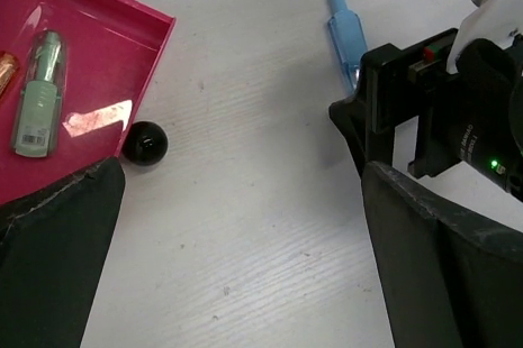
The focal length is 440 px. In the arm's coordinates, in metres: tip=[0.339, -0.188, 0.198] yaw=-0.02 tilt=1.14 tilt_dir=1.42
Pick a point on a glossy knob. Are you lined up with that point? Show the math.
Glossy knob: at (145, 147)
Spot straight below the gripper: (181, 199)
Offset right in the picture: about -0.028 m
Offset up in the picture: about 0.030 m
Picture right, in the arm's axes = (cos(yaw), sin(yaw)) = (cos(-0.02), sin(-0.02)) = (1.000, -0.020)
Picture up, in the arm's axes = (-sin(yaw), cos(yaw)) = (0.020, 1.000)
Move = offset right * picture right + offset up * picture up = -0.028 * (1.000, -0.020) + 0.030 * (0.020, 1.000) = (-0.027, 0.031) m
New position = tip + move = (0.339, -0.188) + (-0.027, 0.031) = (0.312, -0.157) m
Length of the move = sqrt((-0.027)^2 + 0.031^2) = 0.041 m
Lined up (within 0.02 m)? 0.041 >= 0.02, so no
